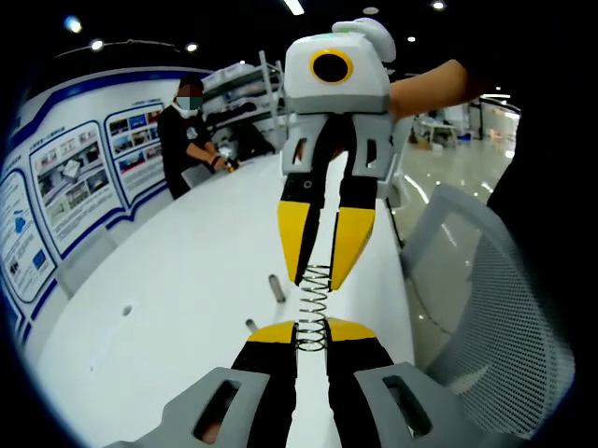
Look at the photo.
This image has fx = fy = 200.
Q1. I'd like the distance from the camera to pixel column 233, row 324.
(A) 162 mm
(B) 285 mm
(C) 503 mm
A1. B

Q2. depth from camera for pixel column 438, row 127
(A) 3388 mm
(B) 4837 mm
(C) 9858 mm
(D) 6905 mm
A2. A

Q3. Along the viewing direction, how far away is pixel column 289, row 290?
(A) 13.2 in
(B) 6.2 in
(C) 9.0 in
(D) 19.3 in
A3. A

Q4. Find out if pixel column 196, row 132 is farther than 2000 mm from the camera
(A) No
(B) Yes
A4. A

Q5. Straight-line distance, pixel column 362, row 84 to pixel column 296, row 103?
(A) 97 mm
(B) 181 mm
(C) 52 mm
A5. C

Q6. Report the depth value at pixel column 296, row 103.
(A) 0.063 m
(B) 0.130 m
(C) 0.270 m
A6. B

